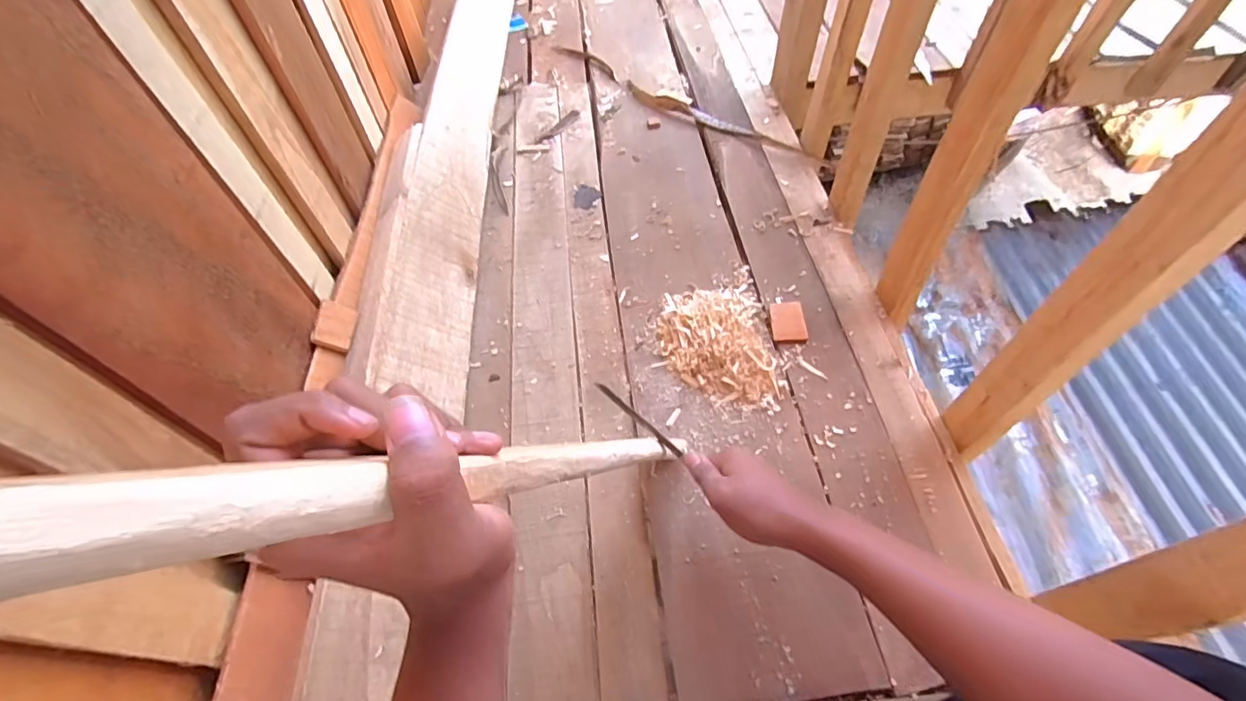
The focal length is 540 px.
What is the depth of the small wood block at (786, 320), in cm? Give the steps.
Endpoints: (788, 301), (788, 343)
Actual size ≈ 5.6 cm
Size in pixels = 343 - 301 = 42 px
Depth = focal length · actual size / size in pixels = 540 · 5.6 / 42 = 72.0 cm
